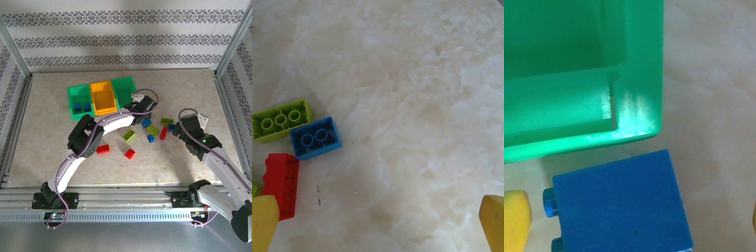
<question>Exercise: find the lateral displacement from the fingertips to the blue lego at pixel (x=619, y=216).</question>
<answer>left: 0.3 in</answer>
